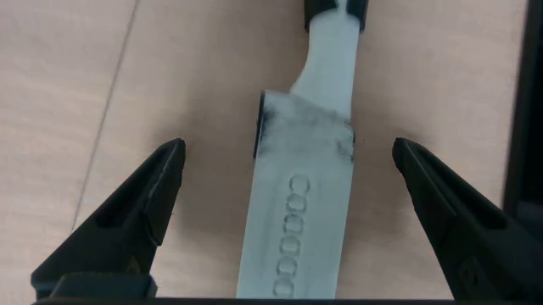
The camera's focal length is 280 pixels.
The real-world distance between pixel column 165, row 104 and pixel column 337, row 187 is approximately 92 mm.
The real-world distance between pixel column 443, row 51 and pixel column 196, row 28 is approximately 128 mm.
The real-world distance between pixel column 277, row 118 and pixel column 130, row 153 is approximately 76 mm.
Pixel column 443, row 51 sits 144 mm from the camera.
In this image, the depth of pixel column 434, row 146 is roughly 141 mm.
The distance between the lens and pixel column 130, row 153 is 136 mm.
Weighing pixel column 196, row 28 against pixel column 277, row 118 for camera distance, the nearer is pixel column 277, row 118.
